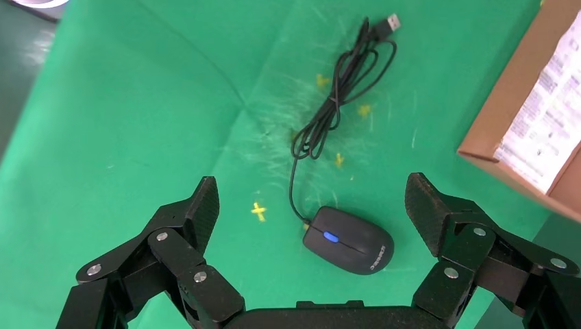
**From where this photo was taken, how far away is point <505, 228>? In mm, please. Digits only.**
394

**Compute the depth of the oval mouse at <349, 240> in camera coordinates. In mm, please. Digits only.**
308

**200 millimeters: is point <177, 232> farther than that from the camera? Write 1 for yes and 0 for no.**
0

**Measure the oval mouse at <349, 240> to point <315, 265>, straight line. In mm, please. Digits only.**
57

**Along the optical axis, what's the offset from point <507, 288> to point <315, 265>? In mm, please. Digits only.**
244

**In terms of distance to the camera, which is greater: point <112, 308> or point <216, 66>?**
point <216, 66>

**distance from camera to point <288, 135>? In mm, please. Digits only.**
294

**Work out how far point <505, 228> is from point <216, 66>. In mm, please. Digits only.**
411

